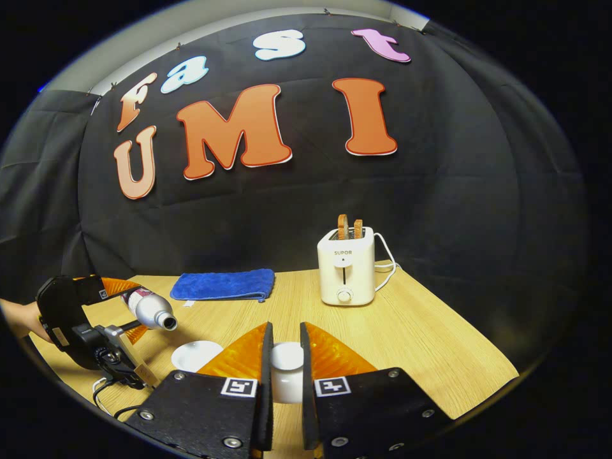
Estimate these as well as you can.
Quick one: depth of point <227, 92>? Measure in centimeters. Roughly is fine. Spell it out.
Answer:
forty-eight centimetres
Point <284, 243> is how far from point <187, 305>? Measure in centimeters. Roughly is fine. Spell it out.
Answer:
thirty-six centimetres
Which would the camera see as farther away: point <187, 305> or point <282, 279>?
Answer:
point <282, 279>
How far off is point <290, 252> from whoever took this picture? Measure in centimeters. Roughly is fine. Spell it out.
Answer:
sixty-three centimetres
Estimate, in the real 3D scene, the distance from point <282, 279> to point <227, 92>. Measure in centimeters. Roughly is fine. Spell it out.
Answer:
seventy-two centimetres
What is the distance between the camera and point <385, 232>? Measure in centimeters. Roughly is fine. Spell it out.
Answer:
fifty-nine centimetres
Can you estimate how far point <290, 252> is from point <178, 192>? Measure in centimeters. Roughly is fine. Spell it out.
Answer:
forty-five centimetres
